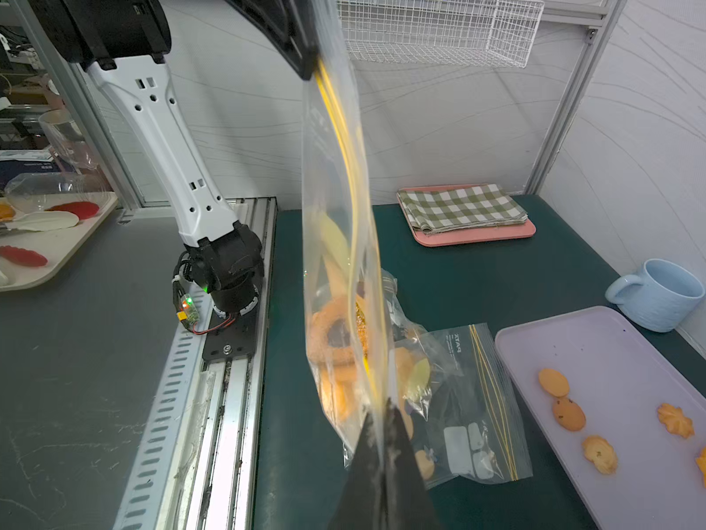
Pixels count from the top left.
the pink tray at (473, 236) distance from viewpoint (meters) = 0.675
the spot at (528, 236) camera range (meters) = 0.695
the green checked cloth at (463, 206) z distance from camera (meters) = 0.759
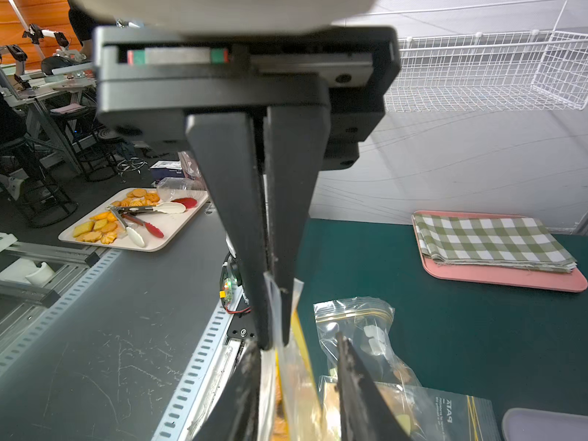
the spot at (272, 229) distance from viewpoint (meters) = 0.087
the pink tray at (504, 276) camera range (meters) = 0.534
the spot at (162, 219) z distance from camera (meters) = 0.757
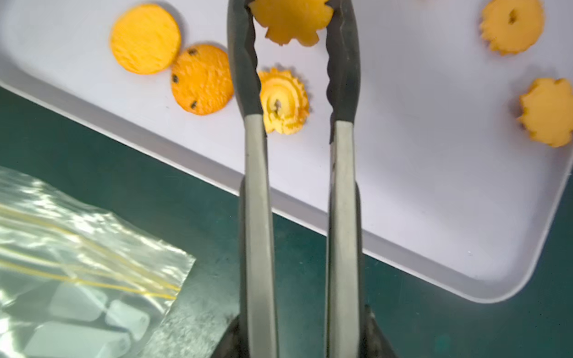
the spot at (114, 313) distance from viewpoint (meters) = 0.202
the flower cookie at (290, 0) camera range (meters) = 0.118
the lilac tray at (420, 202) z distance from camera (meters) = 0.206
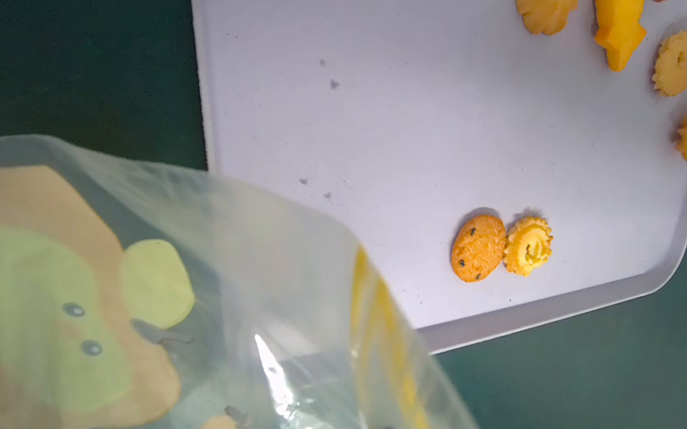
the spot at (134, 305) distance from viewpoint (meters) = 0.185
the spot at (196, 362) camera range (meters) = 0.203
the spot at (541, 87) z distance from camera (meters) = 0.231
